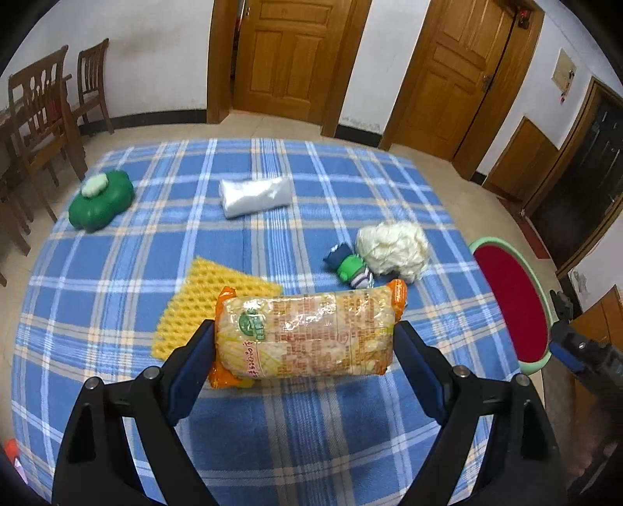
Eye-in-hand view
With the gripper opened to 1.4 centimeters, will the white plastic bag fit between the fingers?
no

How far does the camera sit from the blue checked tablecloth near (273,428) (centimetres)? Roughly is fine.
13

What's the camera depth reading for the crumpled paper ball (centimetres)? Roughly is fine.
19

